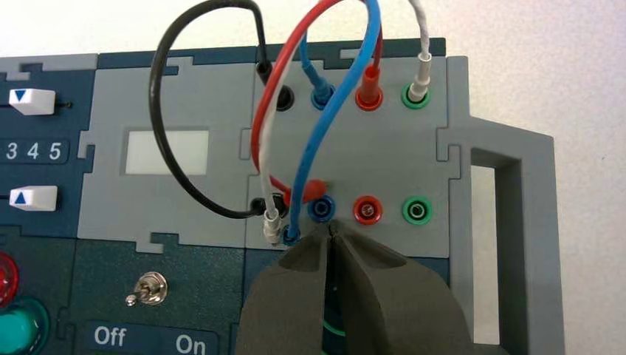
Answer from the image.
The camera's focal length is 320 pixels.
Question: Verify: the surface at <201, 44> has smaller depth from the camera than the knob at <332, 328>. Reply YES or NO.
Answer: NO

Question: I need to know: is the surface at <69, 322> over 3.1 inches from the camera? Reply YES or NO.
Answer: YES

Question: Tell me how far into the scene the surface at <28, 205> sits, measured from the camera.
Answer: Roughly 0.166 metres.

